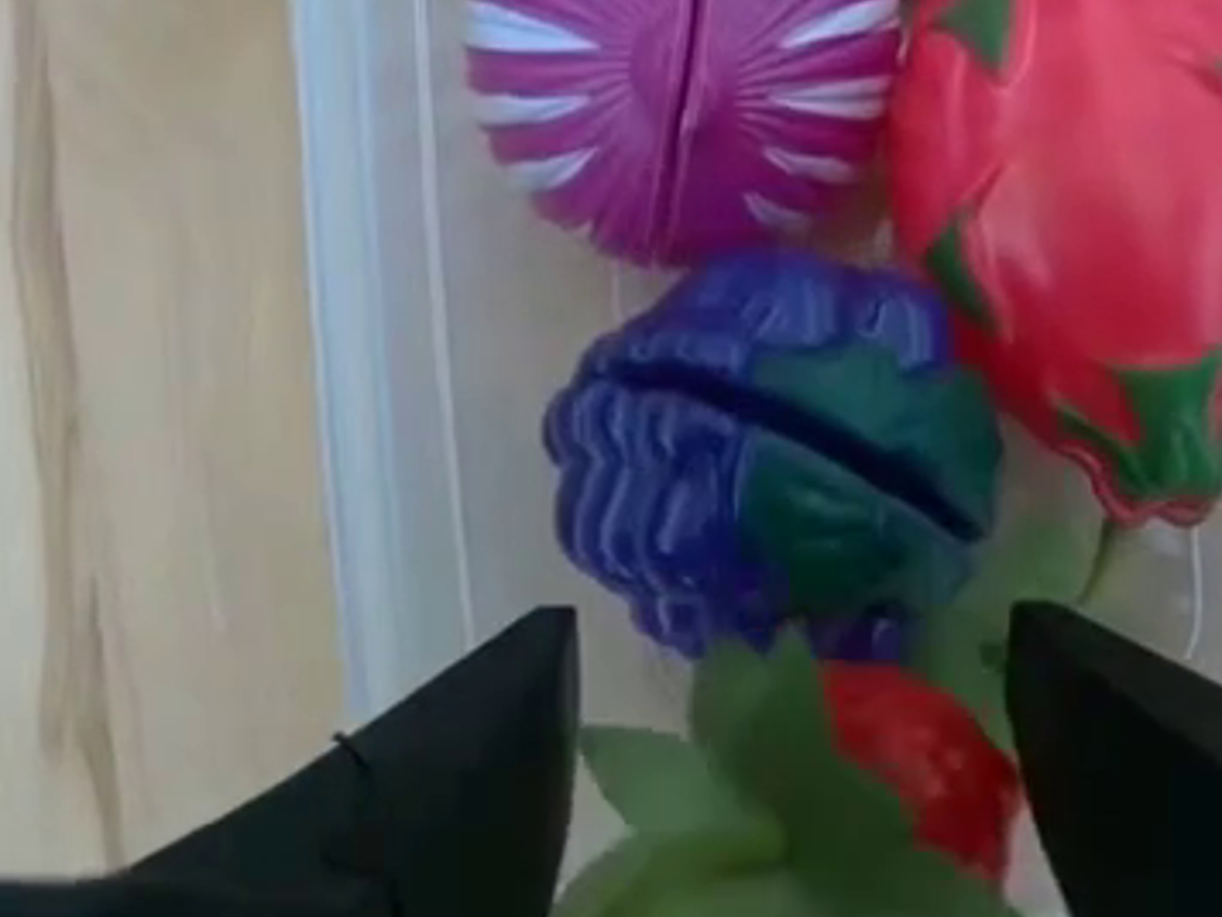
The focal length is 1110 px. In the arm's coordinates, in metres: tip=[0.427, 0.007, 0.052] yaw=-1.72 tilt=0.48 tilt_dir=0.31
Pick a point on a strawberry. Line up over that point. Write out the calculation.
Strawberry: pixel (904, 781)
Where the gripper would land: (791, 647)
Gap right in the picture ≈ 0.011 m
Gap up in the picture ≈ -0.011 m
Picture right, in the arm's axes = (cos(yaw), sin(yaw)) = (cos(-1.72), sin(-1.72)) = (-0.149, -0.989)
Picture up, in the arm's axes = (-sin(yaw), cos(yaw)) = (0.989, -0.149)
Move = gap right × picture right + gap up × picture up = 0.011 × (-0.149, -0.989) + (-0.011) × (0.989, -0.149) = (-0.013, -0.009) m
Target = tip + move = (0.427, 0.007) + (-0.013, -0.009) = (0.414, -0.002) m
Length of the move = √((-0.013)² + (-0.009)²) = 0.016 m
Lined up to begin with (within 0.02 m)? 0.016 < 0.02, so yes
